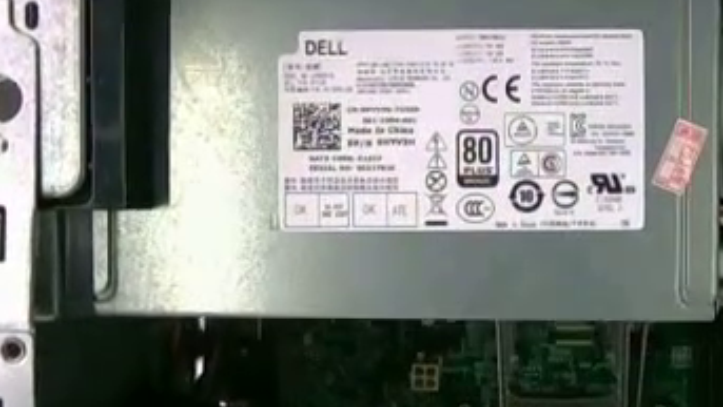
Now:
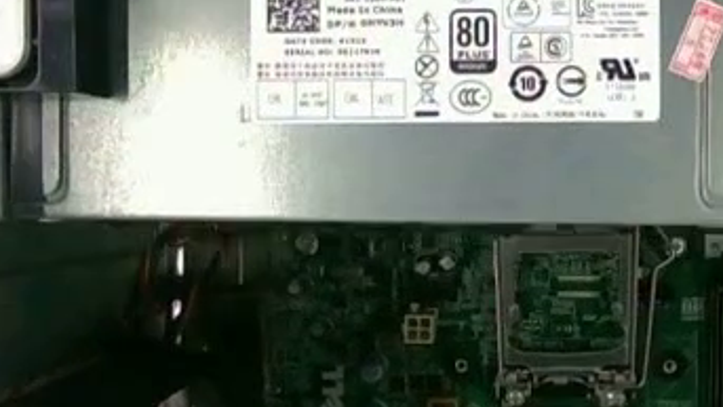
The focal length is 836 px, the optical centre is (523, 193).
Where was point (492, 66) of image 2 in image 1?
[494, 180]
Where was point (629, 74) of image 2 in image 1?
[616, 188]
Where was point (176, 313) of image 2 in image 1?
[199, 369]
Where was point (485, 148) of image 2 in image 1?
[488, 253]
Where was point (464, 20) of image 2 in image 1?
[470, 139]
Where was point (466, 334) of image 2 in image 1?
[469, 380]
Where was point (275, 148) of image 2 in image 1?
[300, 253]
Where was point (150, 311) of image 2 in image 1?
[178, 369]
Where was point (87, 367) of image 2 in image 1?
out of view
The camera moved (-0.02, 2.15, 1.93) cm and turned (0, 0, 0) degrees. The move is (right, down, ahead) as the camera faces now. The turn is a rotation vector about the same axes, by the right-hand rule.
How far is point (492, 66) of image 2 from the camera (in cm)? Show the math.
Same point in image 1: (494, 180)
Lens distortion: small
With the camera's turn undone = (494, 180) rotated by (0, 0, 0) degrees = (494, 180)
Shift in y = 180 − 66 = 114 px
Pixels from centre = 180 − 193 = -13 px
Depth = (focal length × move down − pixels from centre × move ahead) ÷ shift = (836 × 2.15 − (-13) × 1.93) ÷ 114 = (1797.4 − (-25.09)) ÷ 114 = 1822.49 ÷ 114 = 16.0 cm
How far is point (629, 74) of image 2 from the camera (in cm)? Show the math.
Same point in image 1: (616, 188)
Lens distortion: small
With the camera's turn undone = (616, 188) rotated by (0, 0, 0) degrees = (616, 188)
Shift in y = 188 − 74 = 114 px
Pixels from centre = 188 − 193 = -5 px
Depth = (focal length × move down − pixels from centre × move ahead) ÷ shift = (836 × 2.15 − (-5) × 1.93) ÷ 114 = (1797.4 − (-9.65)) ÷ 114 = 1807.05 ÷ 114 = 15.9 cm
